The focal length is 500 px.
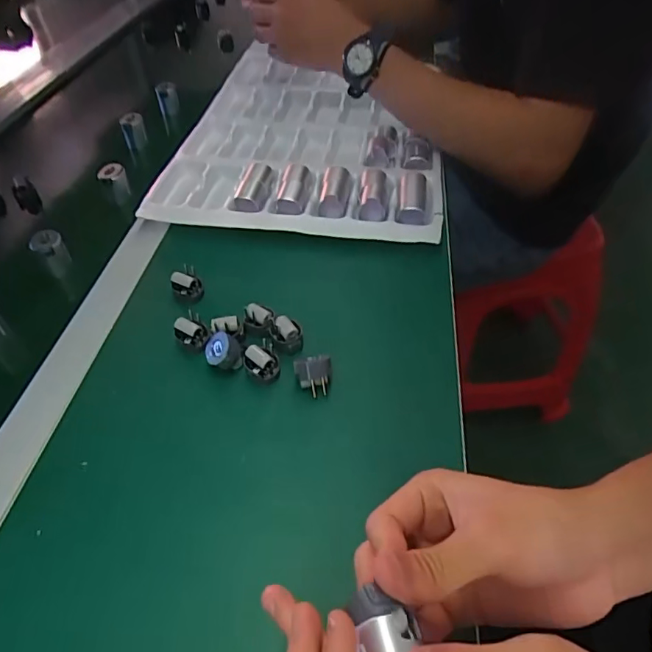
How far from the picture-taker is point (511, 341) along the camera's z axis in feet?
4.161

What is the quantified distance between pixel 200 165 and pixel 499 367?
956mm

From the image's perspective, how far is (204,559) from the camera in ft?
1.111

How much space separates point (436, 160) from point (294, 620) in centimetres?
50.0

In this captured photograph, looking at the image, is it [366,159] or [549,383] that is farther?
[549,383]

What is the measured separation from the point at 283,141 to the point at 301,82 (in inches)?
5.32

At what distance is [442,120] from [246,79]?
1.221 ft

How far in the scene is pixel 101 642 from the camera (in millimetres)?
306

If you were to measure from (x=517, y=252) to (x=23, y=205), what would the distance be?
70.7 cm

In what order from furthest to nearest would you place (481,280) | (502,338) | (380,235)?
1. (502,338)
2. (481,280)
3. (380,235)

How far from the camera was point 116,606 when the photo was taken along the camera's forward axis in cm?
31.6

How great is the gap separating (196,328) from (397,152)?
0.351 metres

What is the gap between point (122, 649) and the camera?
307 mm

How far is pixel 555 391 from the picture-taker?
1081mm

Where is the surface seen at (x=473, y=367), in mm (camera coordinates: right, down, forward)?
(377, 106, 1285)

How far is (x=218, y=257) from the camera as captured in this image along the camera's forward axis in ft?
1.674

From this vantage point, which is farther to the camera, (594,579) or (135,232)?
(135,232)

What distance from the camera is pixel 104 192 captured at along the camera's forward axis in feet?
1.873

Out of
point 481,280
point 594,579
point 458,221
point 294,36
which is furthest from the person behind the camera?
point 481,280

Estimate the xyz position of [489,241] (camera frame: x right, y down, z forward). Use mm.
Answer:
(256, -134, 790)

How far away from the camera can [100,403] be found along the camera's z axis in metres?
0.406

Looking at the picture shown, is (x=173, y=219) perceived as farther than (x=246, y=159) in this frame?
No

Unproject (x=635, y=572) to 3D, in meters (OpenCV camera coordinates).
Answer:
(0.148, 0.118, 0.240)
